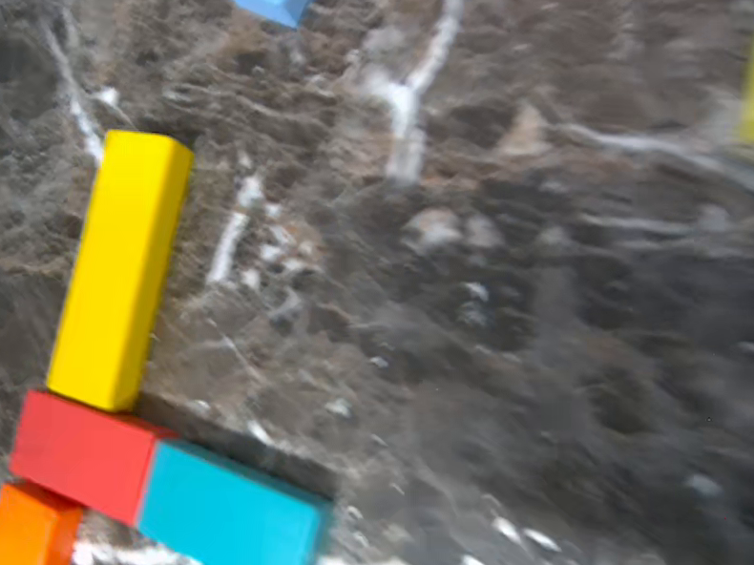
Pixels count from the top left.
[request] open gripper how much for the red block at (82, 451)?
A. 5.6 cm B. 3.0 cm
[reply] B
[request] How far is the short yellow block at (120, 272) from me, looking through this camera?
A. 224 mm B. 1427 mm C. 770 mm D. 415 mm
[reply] A
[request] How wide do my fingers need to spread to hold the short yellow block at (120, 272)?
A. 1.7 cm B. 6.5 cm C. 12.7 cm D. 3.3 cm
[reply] D
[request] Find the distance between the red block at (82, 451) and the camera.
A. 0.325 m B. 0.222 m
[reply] B
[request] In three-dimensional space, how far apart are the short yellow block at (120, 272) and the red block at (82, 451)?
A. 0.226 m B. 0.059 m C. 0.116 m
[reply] B
